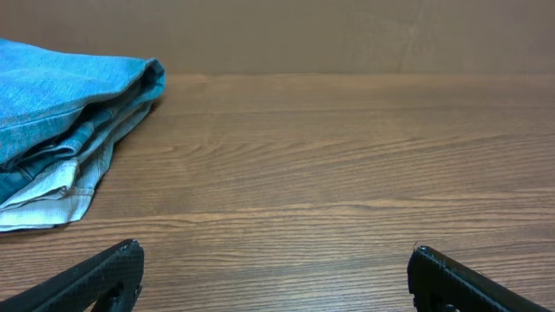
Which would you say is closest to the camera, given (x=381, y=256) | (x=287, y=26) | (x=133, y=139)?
(x=381, y=256)

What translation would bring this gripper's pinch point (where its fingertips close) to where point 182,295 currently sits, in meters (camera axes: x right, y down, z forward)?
(-0.079, 0.082, 0.138)

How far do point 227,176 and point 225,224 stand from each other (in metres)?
0.073

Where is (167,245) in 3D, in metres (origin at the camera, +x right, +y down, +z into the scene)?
(-0.106, 0.085, 0.269)

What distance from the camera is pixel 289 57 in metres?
0.595

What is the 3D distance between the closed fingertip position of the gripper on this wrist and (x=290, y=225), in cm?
20.4

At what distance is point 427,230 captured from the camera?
299mm

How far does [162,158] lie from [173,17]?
0.997 ft

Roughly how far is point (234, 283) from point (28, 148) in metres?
0.217

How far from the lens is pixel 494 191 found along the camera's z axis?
1.155ft

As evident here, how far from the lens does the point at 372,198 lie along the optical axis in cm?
33.3

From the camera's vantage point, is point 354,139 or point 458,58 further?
point 458,58

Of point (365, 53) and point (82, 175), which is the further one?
point (365, 53)

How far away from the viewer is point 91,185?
0.987 feet

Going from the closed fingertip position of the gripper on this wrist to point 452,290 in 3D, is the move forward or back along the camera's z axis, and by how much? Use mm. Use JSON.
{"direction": "back", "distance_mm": 22}

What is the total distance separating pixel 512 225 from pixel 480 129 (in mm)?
216

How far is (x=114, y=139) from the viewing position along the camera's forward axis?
366mm

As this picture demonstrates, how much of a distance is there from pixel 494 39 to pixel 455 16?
0.424 ft

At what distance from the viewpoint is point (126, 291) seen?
0.086m

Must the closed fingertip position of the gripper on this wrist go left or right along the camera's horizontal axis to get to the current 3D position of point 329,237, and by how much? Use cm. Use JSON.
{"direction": "right", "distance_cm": 5.3}

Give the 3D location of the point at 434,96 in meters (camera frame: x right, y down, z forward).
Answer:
(0.309, -0.121, 0.557)

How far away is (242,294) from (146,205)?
0.481 feet

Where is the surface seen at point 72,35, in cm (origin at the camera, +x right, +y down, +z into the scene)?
(-38.0, -22.5, 51.2)

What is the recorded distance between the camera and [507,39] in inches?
25.22

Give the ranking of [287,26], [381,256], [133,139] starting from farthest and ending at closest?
[287,26]
[133,139]
[381,256]

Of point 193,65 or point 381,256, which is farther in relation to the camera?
point 193,65

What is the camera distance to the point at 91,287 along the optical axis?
2.75 inches
